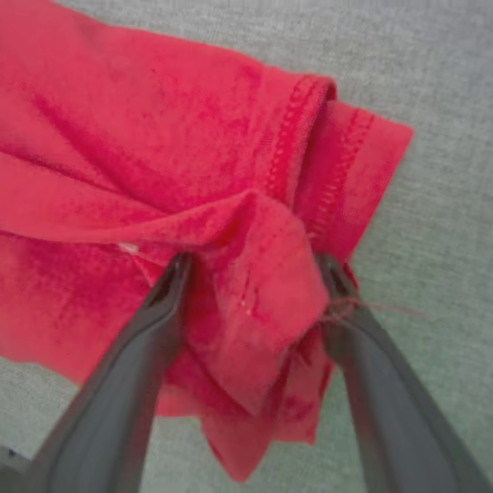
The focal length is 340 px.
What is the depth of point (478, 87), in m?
0.102
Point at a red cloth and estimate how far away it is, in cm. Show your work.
Position in the image: (53, 146)
Edge pixels: (18, 360), (124, 29)
Size in pixels = sqrt((124 - 18)**2 + (360 - 29)**2) = 348 px
Actual size ~ 12.5 cm
Distance = focal length * actual size / size in pixels = 340 * 12.5 / 348 = 12.2 cm
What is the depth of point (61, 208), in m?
0.108
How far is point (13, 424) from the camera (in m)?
0.128
